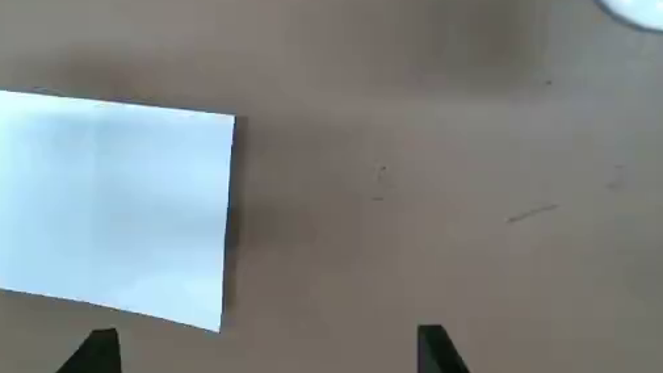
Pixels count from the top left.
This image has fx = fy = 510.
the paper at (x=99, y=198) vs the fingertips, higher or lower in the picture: higher
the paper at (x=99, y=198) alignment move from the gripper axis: left: 19.4 centimetres / down: 3.3 centimetres
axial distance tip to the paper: 34.8 centimetres
